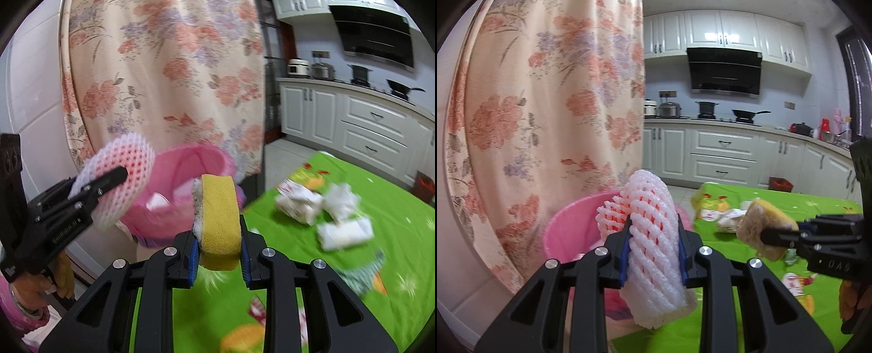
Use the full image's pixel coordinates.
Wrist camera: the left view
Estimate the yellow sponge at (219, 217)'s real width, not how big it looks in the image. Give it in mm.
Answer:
Roughly 28mm.
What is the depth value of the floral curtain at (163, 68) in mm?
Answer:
The camera is 375mm from the floral curtain at (163, 68).
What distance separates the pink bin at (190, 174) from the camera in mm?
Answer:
Somewhere near 439mm.
